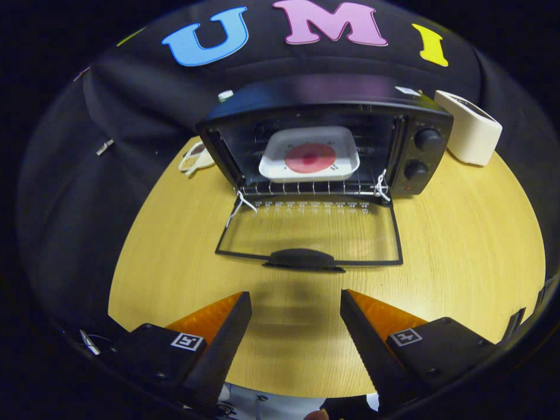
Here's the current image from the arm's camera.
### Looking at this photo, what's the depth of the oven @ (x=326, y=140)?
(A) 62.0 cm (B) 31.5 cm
B

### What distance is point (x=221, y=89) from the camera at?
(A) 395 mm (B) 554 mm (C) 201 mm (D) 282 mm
B

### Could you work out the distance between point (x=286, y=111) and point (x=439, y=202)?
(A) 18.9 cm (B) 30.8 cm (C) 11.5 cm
B

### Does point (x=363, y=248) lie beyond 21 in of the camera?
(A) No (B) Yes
A

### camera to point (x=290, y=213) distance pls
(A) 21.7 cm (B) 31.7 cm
B

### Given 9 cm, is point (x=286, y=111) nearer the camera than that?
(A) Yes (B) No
B

